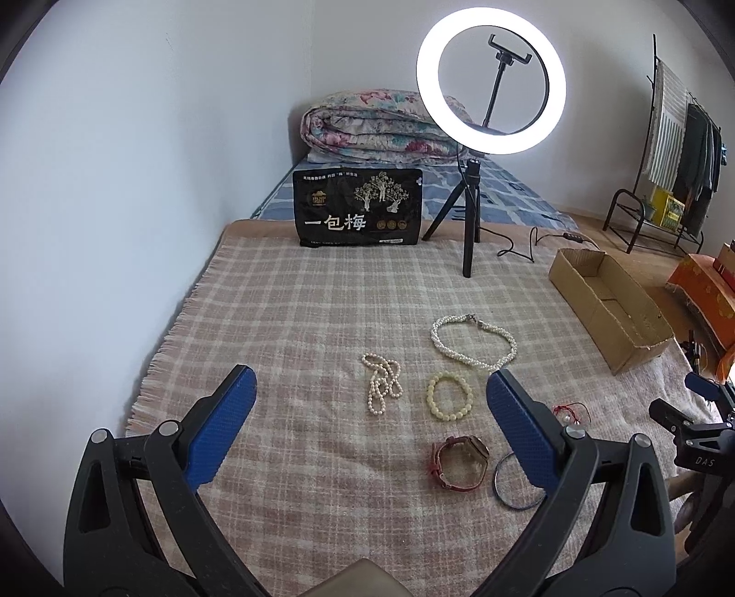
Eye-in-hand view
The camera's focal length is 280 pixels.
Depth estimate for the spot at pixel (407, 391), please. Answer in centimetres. 29.9
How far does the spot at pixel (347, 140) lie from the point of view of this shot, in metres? 1.025
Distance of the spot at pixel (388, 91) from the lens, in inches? 38.0
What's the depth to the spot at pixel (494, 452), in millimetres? 236
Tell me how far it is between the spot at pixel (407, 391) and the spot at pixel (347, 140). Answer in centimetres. 102.7
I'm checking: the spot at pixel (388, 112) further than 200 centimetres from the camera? No.
